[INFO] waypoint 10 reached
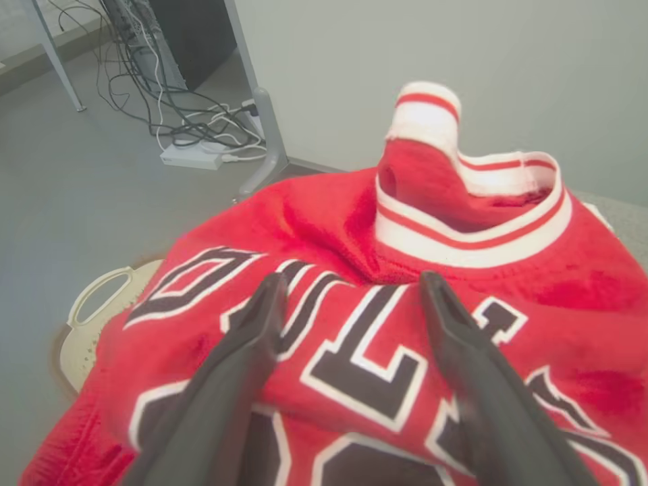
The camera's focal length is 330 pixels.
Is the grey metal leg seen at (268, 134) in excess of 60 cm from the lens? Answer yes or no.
yes

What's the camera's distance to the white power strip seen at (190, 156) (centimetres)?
105.8 cm

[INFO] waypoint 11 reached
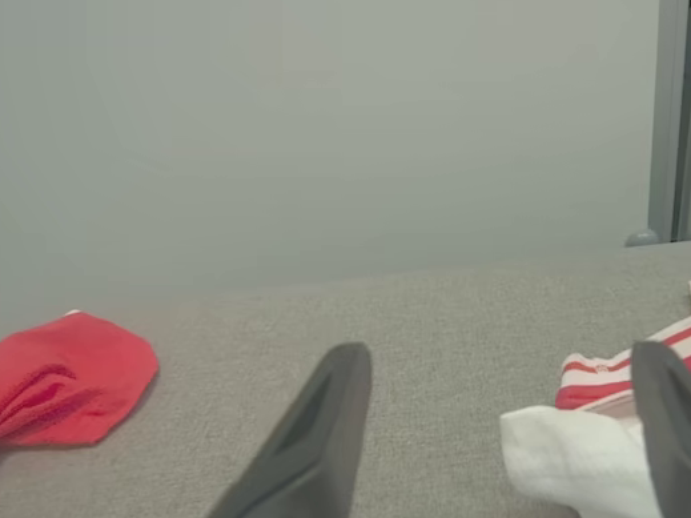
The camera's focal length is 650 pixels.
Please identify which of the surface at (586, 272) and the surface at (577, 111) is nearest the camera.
the surface at (586, 272)

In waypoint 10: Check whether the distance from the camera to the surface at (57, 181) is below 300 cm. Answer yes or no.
yes

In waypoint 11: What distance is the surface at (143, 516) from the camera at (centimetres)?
26.0 cm

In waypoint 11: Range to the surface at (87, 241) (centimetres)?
80.4 cm

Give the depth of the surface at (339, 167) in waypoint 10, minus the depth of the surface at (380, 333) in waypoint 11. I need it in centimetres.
44.3 cm

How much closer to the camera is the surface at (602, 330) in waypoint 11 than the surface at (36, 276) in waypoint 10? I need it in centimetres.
52.7 cm

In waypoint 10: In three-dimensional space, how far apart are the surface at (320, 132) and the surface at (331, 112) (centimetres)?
6.5 cm

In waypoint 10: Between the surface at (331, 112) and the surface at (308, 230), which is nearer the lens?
the surface at (308, 230)

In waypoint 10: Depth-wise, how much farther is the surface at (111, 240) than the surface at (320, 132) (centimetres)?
18.0 cm

